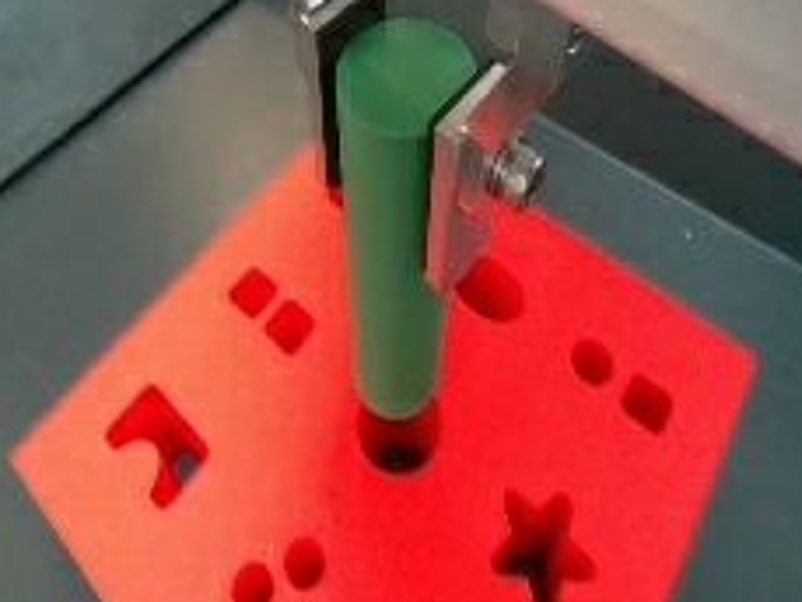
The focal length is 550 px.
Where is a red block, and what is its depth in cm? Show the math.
Pixel: (590, 523)
Opposite edges: (84, 378), (668, 597)
Size in pixels = √((668 - 84)² + (597 - 378)²) = 624 px
Physical size ≈ 24.3 cm
Distance from the camera = focal length × physical size / size in pixels = 550 × 24.3 / 624 = 21.4 cm
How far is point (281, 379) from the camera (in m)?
0.237
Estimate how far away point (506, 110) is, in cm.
10.9
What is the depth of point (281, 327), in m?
0.258
